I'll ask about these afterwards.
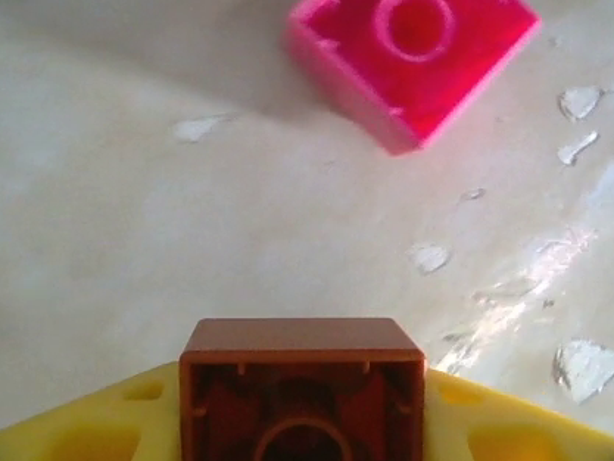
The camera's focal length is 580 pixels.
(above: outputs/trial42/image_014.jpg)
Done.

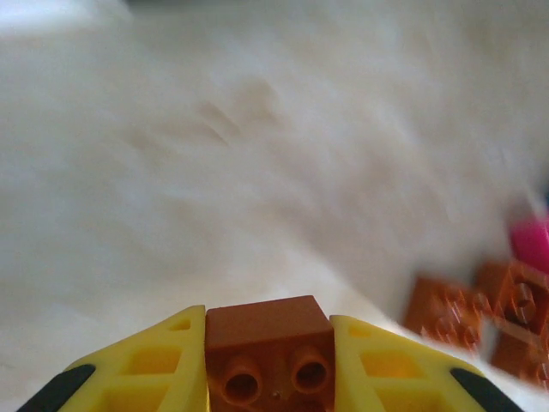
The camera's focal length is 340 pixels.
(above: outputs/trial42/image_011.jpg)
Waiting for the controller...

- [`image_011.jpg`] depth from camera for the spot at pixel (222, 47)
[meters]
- ~0.168 m
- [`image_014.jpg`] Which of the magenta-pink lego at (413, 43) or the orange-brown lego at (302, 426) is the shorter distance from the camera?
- The orange-brown lego
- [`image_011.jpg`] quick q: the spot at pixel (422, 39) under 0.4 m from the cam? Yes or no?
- Yes
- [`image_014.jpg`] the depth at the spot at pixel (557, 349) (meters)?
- ~0.126 m
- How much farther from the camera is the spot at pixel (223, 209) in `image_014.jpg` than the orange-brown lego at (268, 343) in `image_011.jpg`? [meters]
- 0.046 m
